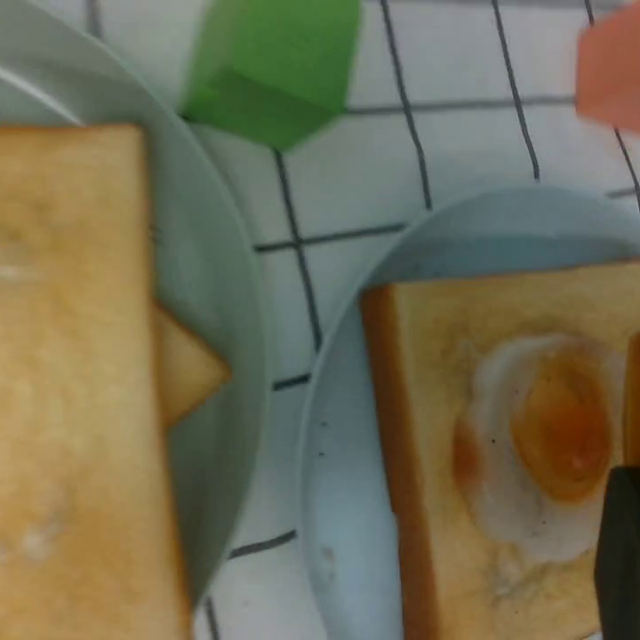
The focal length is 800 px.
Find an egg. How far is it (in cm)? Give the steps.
Location: (538, 434)
Edges: (508, 542), (571, 335)
Span in the image = sqrt((571 - 508)^2 + (542 - 335)^2) = 216 px
Physical span: about 6.8 cm
Distance from the camera = focal length * physical span / span in the image = 800 * 6.8 / 216 = 25.2 cm
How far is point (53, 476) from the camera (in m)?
0.157
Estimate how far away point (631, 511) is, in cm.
10.2
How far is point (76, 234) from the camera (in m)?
0.168
